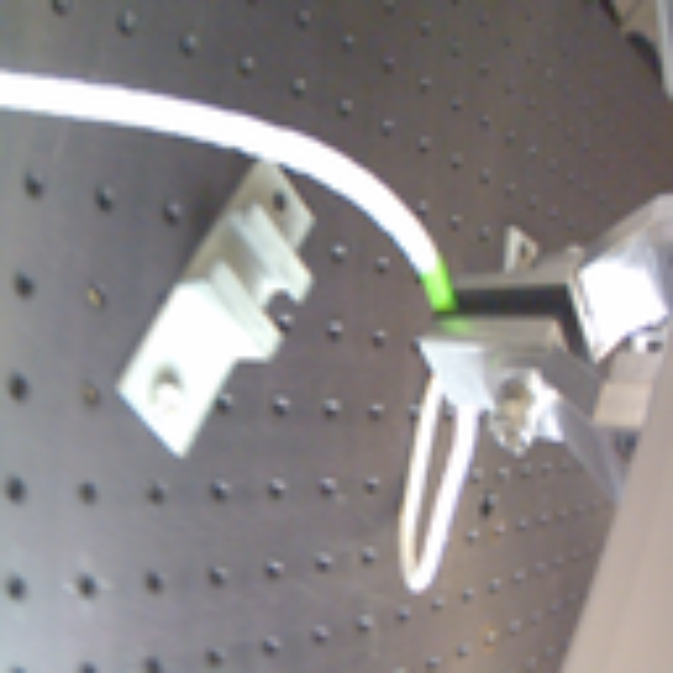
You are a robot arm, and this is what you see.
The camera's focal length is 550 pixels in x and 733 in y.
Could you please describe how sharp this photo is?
The photo is rather blurry, with soft edges and little fine detail.

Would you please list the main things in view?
White cable, pale bracket, metal gripper parts, perforated surface

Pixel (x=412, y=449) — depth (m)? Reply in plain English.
The distance between the lens and pixel (x=412, y=449) is 0.258 meters.

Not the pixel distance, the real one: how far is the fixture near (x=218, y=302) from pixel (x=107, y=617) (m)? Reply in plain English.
The 3D distance between the fixture near (x=218, y=302) and pixel (x=107, y=617) comes to 0.091 meters.

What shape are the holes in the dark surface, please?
Small and round

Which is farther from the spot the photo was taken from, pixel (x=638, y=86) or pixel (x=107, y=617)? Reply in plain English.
Of the two, pixel (x=638, y=86) and pixel (x=107, y=617), the farther is pixel (x=638, y=86).

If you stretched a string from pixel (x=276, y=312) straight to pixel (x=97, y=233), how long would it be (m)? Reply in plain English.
As the crow flies, pixel (x=276, y=312) to pixel (x=97, y=233) is 0.073 meters.

